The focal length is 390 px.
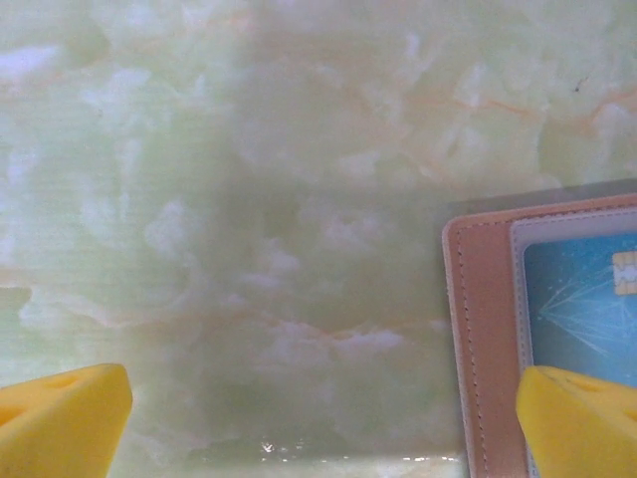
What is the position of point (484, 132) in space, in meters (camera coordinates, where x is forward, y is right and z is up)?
(0.108, 0.046, 0.029)

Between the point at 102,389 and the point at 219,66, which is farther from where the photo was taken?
the point at 219,66

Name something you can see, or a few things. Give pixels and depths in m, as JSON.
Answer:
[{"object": "holder", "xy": [483, 329], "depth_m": 0.108}]

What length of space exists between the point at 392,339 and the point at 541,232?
5.1 centimetres

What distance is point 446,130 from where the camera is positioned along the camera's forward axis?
0.108 m

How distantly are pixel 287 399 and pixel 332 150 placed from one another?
70 mm

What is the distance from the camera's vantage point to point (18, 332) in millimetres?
107

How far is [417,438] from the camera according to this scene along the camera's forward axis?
109mm

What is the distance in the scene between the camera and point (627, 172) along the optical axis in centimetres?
10.9

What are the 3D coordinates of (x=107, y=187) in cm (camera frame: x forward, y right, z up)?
(10.7, -5.8, 1.4)

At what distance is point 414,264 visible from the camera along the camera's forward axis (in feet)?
0.355

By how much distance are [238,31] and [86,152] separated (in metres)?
0.054

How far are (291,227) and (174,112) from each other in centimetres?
4.5

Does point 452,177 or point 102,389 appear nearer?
point 102,389

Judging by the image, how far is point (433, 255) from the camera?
0.355 ft

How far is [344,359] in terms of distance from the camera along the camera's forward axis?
0.354 feet

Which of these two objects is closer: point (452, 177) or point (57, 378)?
point (57, 378)

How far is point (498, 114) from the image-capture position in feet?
0.355
